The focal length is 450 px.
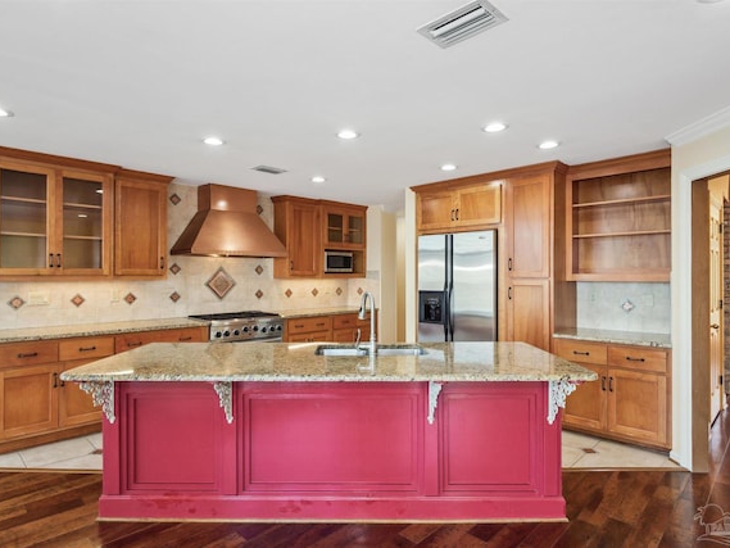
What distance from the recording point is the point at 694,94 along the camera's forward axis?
2512mm

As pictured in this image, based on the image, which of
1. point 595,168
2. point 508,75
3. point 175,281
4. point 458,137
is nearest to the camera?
point 508,75

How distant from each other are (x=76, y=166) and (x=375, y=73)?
297 centimetres

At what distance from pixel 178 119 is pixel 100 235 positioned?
1811 millimetres

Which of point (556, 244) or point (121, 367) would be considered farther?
point (556, 244)

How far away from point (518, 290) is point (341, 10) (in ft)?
10.3

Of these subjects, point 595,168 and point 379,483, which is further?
point 595,168

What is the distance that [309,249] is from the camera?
19.0 ft

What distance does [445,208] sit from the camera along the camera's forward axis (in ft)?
15.3

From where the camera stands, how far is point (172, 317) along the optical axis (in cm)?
481

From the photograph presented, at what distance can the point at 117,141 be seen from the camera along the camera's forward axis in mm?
3305

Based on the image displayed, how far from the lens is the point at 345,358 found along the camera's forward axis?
8.46ft

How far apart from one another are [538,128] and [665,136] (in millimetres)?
977

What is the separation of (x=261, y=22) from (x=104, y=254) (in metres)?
3.11

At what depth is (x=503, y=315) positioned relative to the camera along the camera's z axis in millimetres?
4275

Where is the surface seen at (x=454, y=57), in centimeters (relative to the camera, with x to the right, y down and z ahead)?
(40, -98, 205)

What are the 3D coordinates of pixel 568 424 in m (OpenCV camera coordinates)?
(1.74, 1.28, 3.92)

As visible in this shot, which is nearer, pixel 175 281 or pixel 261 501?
pixel 261 501

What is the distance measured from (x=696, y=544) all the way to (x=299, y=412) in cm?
211

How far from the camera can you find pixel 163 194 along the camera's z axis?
14.7ft

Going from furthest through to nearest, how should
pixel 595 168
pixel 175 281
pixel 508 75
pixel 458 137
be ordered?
pixel 175 281 > pixel 595 168 > pixel 458 137 > pixel 508 75

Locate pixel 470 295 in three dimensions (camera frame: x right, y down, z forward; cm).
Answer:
(102, 21, 442)

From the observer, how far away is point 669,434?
3.41 meters
